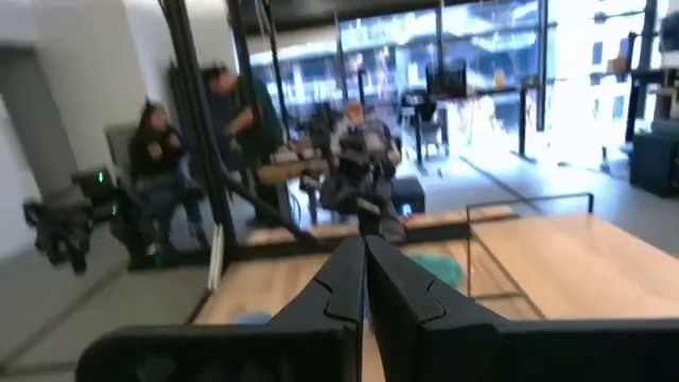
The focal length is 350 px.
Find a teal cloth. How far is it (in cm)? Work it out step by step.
Location: (439, 264)
Edge pixels: (425, 254), (461, 279)
Apparent size = √((461 - 425)² + (279 - 254)²) = 44 px
Physical size ≈ 8.4 cm
Distance = focal length · physical size / apparent size = 350 · 8.4 / 44 = 66.8 cm
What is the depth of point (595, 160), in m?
3.932
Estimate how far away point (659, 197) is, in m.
2.922
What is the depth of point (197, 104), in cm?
77.0
